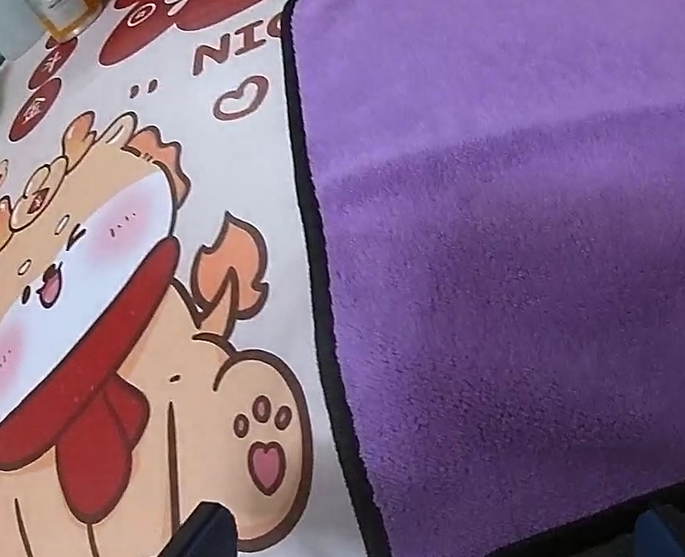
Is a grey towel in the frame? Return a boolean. False
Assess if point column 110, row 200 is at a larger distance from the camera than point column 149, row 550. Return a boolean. True
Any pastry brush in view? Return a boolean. False
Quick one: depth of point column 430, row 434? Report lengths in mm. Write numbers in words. One hundred thirty-seven millimetres
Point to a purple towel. column 604, row 225
